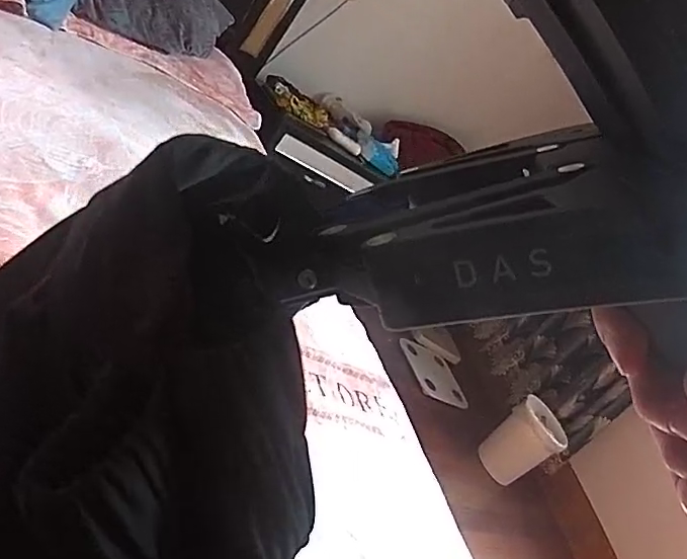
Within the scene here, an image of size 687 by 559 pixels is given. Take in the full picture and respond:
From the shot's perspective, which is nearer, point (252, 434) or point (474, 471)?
point (252, 434)

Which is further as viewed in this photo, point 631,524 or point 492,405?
point 492,405

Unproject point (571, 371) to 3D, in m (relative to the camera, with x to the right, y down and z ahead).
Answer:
(0.949, 0.334, 2.412)

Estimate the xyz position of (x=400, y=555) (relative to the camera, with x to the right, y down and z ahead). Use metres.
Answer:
(0.075, 0.301, 0.646)

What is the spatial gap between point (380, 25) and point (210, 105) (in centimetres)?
94.8

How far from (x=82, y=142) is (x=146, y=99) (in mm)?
378

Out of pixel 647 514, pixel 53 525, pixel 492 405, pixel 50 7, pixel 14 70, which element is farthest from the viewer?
pixel 492 405

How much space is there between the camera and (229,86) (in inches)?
64.69

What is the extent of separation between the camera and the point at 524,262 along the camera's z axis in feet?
0.491

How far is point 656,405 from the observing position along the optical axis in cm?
19.7

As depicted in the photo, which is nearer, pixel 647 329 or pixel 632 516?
pixel 647 329

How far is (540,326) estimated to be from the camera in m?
2.598

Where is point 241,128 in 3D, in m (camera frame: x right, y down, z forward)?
(-0.240, -0.382, 1.510)

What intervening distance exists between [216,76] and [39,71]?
2.216 ft

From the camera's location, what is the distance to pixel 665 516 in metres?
1.964

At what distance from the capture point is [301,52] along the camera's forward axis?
6.859ft

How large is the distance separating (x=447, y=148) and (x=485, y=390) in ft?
3.340

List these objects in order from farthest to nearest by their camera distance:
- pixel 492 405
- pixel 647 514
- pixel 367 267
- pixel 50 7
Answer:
1. pixel 492 405
2. pixel 647 514
3. pixel 50 7
4. pixel 367 267

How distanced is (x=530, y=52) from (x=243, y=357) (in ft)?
8.686

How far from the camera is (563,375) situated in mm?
2436

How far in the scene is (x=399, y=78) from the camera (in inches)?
90.27

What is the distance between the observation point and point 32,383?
10.6cm

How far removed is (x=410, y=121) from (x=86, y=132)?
1.680 m
